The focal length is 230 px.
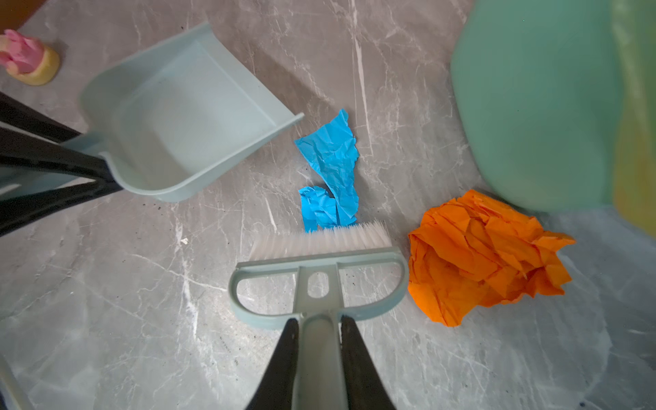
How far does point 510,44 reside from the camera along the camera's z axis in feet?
0.48

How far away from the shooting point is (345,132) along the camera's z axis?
236 mm

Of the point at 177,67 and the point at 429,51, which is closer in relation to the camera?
the point at 177,67

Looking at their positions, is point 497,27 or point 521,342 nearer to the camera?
point 497,27

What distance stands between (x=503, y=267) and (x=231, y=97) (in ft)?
0.82

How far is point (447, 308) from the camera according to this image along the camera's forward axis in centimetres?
18.3

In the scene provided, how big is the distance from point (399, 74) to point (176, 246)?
286 mm

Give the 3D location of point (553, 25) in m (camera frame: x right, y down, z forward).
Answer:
(0.118, -0.081, 0.116)

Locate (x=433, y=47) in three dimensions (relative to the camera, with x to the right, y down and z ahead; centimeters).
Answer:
(12.2, -15.1, 24.8)

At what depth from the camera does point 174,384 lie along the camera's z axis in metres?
0.21

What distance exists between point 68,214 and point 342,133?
1.027ft

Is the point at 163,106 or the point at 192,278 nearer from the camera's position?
the point at 163,106

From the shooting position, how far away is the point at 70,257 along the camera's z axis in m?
0.24

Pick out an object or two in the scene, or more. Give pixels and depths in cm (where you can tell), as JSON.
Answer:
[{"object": "small blue scrap", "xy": [318, 209], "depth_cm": 22.0}, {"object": "brush", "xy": [319, 273]}, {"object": "large blue scrap", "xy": [333, 160], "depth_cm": 23.0}, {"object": "orange wad", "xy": [486, 255], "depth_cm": 18.6}]

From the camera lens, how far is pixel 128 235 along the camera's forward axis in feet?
0.79

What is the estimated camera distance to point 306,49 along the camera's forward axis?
0.27 m

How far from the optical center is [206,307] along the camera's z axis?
0.22 meters

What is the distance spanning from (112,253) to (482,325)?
14.06 inches
